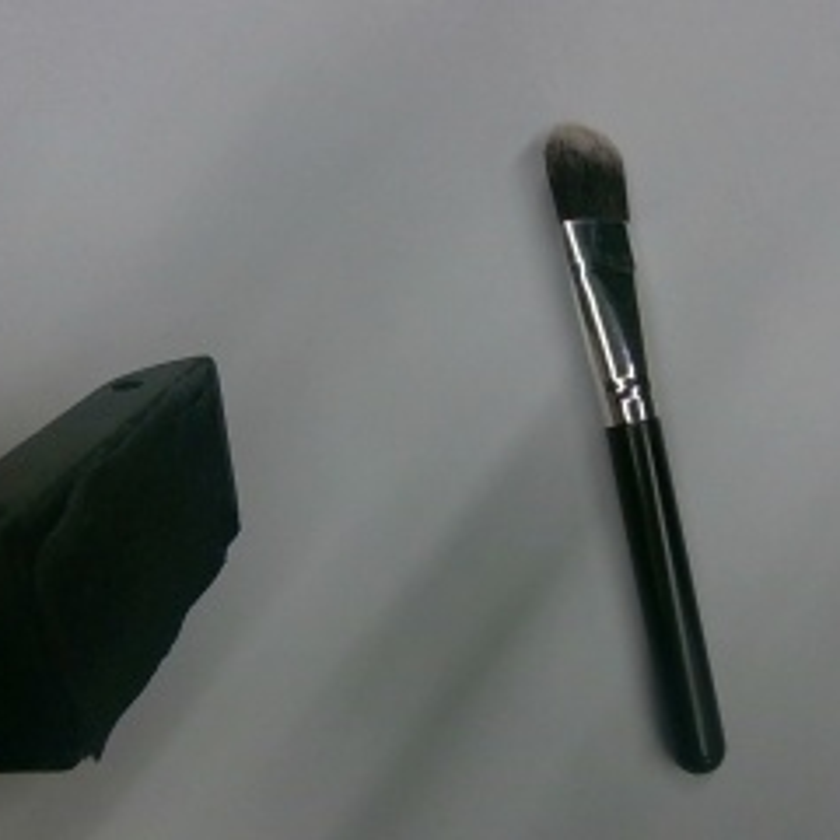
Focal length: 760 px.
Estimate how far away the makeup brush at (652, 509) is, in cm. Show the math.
Actual size ≈ 14.4 cm
Edge pixels: (576, 127), (705, 772)
Size in pixels = √((705 - 576)² + (772 - 127)²) = 658 px
Depth = focal length · actual size / size in pixels = 760 · 14.4 / 658 = 16.6 cm
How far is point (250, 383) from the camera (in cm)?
16.8
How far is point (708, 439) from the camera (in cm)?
17.5
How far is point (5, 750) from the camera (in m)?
0.064
